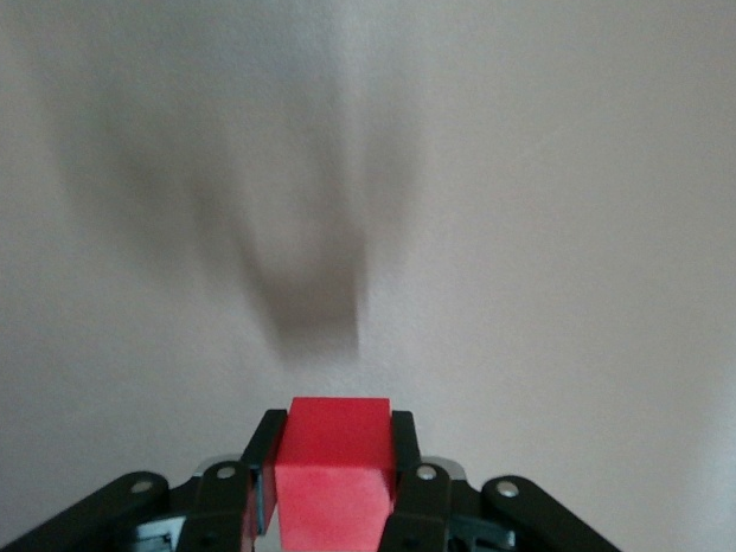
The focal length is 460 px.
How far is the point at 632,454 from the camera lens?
0.812 feet

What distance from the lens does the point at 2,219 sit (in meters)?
0.182

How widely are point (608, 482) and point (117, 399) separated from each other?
25.9 centimetres

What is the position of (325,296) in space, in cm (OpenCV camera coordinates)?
(-1.9, 0.9, 20.5)

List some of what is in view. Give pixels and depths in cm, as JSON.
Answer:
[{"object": "red cube", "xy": [334, 472], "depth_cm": 12.9}]

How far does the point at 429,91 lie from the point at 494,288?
9.1cm

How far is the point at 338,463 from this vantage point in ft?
0.427

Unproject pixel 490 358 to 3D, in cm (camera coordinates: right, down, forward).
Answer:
(5.9, 4.0, 22.1)

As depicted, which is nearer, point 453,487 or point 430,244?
point 453,487

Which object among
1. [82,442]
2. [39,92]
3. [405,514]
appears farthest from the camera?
[82,442]

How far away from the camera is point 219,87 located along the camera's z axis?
0.176m

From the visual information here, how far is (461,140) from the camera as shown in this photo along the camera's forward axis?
19.1cm

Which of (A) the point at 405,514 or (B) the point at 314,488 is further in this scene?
(B) the point at 314,488

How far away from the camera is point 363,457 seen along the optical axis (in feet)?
0.434

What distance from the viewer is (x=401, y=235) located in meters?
0.201

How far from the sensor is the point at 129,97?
0.571 ft

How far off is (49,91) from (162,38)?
47mm

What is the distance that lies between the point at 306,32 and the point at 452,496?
0.542ft
